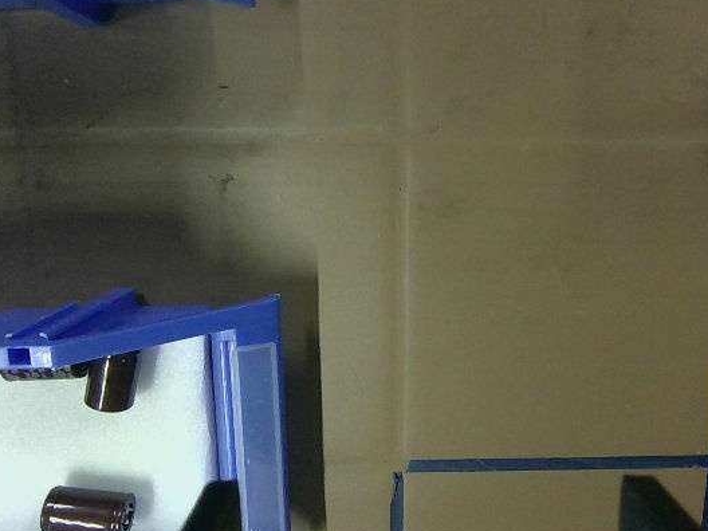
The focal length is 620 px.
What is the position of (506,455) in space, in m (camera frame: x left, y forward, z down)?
(-0.113, 0.454, 0.141)

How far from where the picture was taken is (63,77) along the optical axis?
41.2 centimetres

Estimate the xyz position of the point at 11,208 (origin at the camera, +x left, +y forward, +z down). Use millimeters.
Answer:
(230, 428, -38)

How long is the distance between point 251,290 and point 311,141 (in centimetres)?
11.1

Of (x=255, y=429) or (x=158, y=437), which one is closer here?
(x=255, y=429)

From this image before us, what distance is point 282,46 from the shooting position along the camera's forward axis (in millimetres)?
405

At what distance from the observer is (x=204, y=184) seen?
16.62 inches

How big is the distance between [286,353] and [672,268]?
0.28 m

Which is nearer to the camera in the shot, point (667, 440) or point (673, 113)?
point (673, 113)

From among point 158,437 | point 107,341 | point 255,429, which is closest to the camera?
point 107,341

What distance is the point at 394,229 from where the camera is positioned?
1.396ft

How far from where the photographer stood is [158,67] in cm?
40.9

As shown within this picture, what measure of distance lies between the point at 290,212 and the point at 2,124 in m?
0.20

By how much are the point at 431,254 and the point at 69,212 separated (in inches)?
9.71

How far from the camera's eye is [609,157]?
0.41 metres

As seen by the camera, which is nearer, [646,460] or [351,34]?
[351,34]

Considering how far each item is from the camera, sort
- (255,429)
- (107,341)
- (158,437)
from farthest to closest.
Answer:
(158,437), (255,429), (107,341)

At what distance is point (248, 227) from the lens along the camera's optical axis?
42.7cm

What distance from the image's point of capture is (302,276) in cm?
43.3

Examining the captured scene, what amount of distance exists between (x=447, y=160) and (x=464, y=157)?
12 millimetres

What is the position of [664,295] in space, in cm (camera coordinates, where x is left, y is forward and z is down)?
(-22.0, 43.0, 2.1)

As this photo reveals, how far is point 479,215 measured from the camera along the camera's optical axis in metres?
0.42

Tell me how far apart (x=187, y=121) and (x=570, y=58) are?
0.840ft
